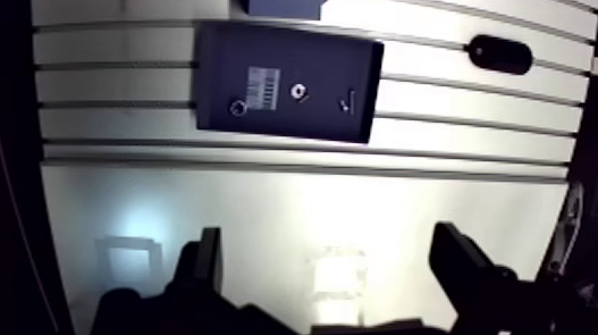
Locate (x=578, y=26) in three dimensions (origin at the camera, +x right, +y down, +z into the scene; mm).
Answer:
(424, -212, 532)

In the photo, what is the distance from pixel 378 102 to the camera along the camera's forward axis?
54.5 centimetres

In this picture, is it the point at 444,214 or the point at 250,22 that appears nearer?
the point at 250,22

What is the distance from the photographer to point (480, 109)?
22.23 inches

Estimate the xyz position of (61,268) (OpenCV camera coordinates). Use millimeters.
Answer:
(-348, 149, 562)

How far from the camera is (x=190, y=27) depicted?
0.482 m

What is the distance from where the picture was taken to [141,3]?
1.518 feet

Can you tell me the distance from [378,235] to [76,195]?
421 millimetres

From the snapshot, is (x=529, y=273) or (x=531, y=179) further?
(x=529, y=273)

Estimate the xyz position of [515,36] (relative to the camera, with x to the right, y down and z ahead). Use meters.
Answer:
(0.303, -0.181, 0.531)

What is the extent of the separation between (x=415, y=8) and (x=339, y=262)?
36.2 centimetres

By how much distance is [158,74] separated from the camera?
19.59 inches

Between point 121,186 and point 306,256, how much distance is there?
0.888 feet

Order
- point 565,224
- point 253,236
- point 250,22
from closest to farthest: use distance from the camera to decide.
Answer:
point 250,22
point 253,236
point 565,224

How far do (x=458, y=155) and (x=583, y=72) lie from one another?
26.1 centimetres

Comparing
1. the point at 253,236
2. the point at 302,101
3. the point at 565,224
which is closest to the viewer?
the point at 302,101

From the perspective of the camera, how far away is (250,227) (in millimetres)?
578

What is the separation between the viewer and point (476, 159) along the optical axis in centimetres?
59.5

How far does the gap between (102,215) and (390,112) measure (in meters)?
0.406

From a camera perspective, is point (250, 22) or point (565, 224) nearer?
point (250, 22)

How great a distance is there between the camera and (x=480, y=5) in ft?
1.671

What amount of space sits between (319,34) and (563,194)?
1.554 ft

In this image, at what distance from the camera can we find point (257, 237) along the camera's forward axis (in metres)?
0.585
